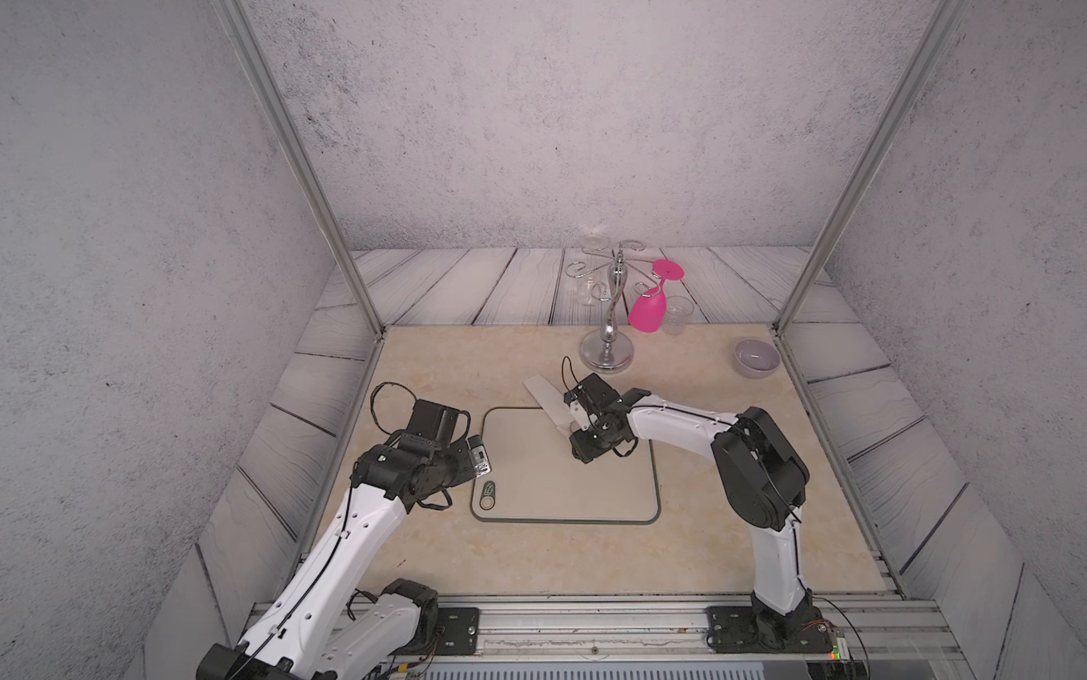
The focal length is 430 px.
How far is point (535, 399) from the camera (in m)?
1.07
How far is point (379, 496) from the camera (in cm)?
49.4
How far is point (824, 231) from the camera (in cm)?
103.2
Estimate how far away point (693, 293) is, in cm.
119.3
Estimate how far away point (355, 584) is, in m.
0.46
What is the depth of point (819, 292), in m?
1.11
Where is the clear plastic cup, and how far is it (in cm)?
(679, 308), 122.1 cm
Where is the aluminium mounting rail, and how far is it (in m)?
(641, 627), 0.758 m
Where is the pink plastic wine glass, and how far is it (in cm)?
(647, 313), 105.0 cm
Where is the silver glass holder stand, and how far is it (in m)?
(624, 268), 0.961 m
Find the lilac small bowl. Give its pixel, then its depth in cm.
(754, 358), 111.5 cm
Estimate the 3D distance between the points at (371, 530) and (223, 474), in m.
0.41
